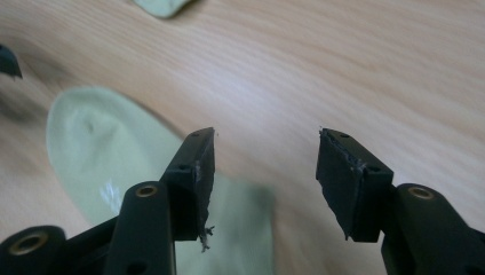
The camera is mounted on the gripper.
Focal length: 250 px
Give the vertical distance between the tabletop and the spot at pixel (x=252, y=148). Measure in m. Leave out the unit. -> 0.000
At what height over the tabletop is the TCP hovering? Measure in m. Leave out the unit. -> 0.048
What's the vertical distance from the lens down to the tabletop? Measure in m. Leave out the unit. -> 0.155
